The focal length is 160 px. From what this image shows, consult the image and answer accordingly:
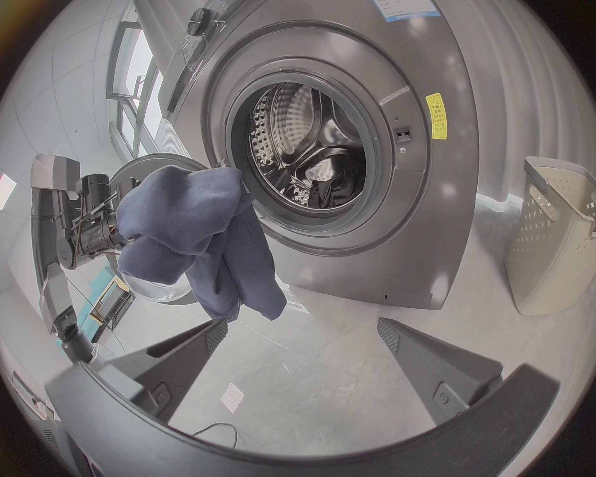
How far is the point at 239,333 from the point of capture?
0.596 metres

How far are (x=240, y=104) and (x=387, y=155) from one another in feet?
0.839

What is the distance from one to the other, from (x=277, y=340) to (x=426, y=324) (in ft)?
1.573

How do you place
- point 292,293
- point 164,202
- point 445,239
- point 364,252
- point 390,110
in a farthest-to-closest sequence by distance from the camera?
1. point 292,293
2. point 364,252
3. point 445,239
4. point 390,110
5. point 164,202

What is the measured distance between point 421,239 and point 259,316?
2.086 feet

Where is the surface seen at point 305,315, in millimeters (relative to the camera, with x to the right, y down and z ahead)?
(25, 281, 553)

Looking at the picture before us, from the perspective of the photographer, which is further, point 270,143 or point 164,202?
point 270,143

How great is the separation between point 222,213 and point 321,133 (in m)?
0.463

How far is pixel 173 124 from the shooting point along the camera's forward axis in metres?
0.316

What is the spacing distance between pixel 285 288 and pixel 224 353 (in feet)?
1.274

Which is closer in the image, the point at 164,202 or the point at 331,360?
the point at 164,202

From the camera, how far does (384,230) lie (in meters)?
0.274

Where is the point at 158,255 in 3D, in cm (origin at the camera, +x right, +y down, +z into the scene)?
(-10.5, 1.3, 9.7)

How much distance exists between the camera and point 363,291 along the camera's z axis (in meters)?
0.436

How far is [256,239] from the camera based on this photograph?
0.733 ft

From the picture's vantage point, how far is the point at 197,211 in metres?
0.123

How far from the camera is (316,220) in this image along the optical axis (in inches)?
15.15

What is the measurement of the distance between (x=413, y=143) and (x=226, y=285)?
1.030ft

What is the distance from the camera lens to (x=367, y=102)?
0.154 meters

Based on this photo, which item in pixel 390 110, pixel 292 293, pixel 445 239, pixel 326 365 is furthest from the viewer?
pixel 292 293

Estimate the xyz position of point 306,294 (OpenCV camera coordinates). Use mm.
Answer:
(31, 227, 625)

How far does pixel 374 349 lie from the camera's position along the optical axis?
363mm

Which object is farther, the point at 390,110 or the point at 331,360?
the point at 331,360
